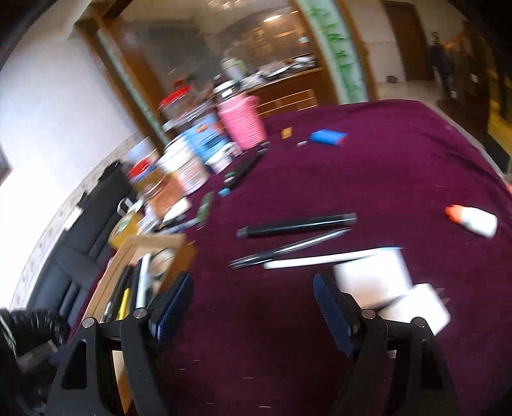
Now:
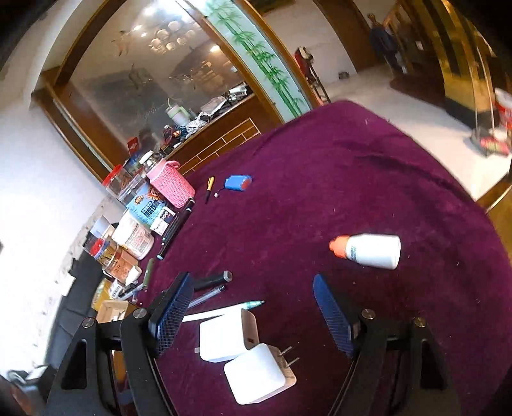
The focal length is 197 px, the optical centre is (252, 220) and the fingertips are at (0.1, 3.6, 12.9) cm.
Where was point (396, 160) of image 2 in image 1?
[477, 165]
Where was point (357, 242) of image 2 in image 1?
[471, 211]
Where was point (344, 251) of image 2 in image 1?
[459, 217]
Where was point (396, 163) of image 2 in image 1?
[476, 167]
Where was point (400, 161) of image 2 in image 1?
[480, 167]
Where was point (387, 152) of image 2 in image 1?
[468, 156]
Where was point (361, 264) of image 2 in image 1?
[469, 230]
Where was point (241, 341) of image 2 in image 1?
[402, 282]
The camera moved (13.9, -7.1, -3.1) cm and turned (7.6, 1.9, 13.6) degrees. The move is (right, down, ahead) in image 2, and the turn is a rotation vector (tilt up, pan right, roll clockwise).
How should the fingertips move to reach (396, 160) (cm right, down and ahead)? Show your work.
Same point in image 1: (477, 165)
Lens distortion: too large to triangulate
Depth by eye ≈ 20.0 cm
Right of the camera ≈ 18.9 cm
Down from the camera ≈ -7.9 cm
Offset = (right, down, depth) - fingertips = (18.9, -7.9, 20.0) - (0.1, 3.6, 12.9) = (18.8, -11.5, 7.1) cm
Would the fingertips close on that exact spot? no
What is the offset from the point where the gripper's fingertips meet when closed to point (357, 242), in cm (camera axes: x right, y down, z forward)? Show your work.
Same point in image 1: (471, 211)
Lens distortion: too large to triangulate
Depth by eye ≈ 15.6 cm
Right of the camera ≈ 9.3 cm
Down from the camera ≈ 1.9 cm
Offset = (right, down, depth) - fingertips = (9.3, 1.9, 15.6) - (0.1, 3.6, 12.9) = (9.2, -1.7, 2.7) cm
Would the fingertips close on that exact spot? no
